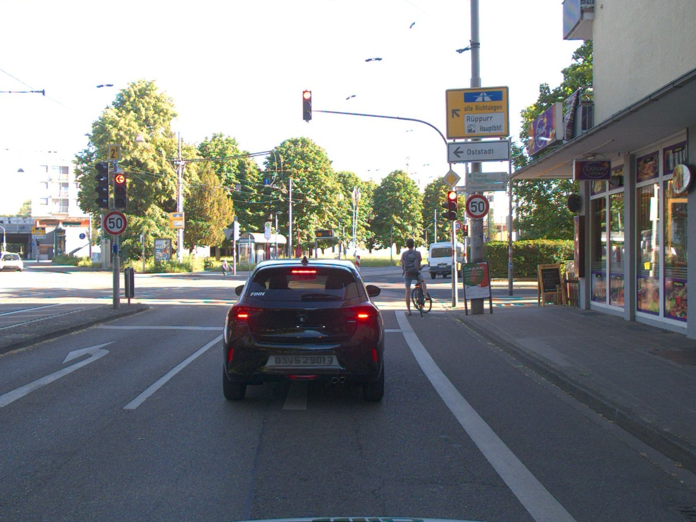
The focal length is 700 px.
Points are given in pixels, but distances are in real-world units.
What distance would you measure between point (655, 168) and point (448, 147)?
5.68 m

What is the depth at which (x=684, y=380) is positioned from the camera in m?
7.63

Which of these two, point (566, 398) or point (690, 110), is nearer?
point (566, 398)

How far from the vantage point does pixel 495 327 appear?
13.5m

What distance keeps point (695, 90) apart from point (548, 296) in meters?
13.4

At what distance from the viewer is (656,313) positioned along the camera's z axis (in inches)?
511

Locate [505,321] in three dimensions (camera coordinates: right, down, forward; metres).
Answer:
(3.27, 1.20, 14.71)

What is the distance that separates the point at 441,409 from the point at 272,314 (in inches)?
74.4

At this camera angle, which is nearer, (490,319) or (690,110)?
(690,110)

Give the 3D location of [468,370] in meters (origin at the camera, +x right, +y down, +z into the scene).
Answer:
(1.58, 1.38, 9.31)

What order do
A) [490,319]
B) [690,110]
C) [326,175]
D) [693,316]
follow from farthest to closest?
[326,175], [490,319], [693,316], [690,110]

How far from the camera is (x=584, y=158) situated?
45.9 feet

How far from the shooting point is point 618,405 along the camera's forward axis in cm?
686

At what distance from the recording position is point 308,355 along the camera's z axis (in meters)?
6.89

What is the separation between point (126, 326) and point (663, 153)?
1065 centimetres

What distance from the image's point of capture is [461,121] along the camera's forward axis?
1762cm

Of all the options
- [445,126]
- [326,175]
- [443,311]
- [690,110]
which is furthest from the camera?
[326,175]

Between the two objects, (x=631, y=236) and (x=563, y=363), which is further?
(x=631, y=236)

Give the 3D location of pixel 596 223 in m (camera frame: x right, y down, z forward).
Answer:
(5.93, -0.85, 16.90)

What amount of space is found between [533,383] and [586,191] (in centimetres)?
957

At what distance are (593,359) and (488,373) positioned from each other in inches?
56.3

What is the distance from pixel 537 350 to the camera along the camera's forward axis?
33.8 ft

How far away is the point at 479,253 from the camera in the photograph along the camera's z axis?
38.2 meters
